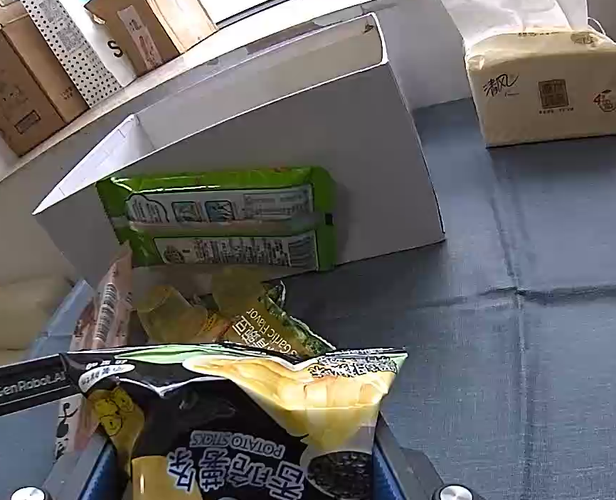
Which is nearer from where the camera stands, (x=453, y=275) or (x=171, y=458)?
(x=171, y=458)

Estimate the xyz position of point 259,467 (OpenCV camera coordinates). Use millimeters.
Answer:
(-10, 48, 87)

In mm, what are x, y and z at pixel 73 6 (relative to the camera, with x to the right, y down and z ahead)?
(-461, -536, 722)

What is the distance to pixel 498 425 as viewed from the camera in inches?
6.62

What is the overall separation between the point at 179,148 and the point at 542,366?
0.232m

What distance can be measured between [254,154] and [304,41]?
0.206 m

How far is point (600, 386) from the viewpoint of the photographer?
0.523ft

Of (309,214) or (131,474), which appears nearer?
(131,474)

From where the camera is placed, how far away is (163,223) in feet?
0.898

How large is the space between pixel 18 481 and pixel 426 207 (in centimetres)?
34.7

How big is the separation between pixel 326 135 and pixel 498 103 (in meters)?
0.166

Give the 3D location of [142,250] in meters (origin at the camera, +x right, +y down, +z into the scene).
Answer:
(-0.115, -0.001, 0.290)

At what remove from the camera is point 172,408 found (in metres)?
0.086

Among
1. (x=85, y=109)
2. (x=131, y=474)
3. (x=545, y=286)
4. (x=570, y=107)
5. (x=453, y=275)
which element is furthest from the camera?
(x=85, y=109)

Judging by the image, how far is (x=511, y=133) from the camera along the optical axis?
1.063ft

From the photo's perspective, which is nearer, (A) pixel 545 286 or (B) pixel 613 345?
(B) pixel 613 345

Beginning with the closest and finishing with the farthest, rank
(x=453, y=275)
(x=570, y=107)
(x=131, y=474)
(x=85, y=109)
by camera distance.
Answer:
(x=131, y=474)
(x=453, y=275)
(x=570, y=107)
(x=85, y=109)

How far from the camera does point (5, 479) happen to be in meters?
0.243

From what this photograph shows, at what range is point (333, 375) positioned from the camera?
10.6 centimetres

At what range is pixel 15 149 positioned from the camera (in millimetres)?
889

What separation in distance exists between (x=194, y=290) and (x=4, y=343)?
1.051 m

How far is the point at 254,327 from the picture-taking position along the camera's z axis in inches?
8.73

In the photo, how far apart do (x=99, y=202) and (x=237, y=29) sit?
0.575 meters
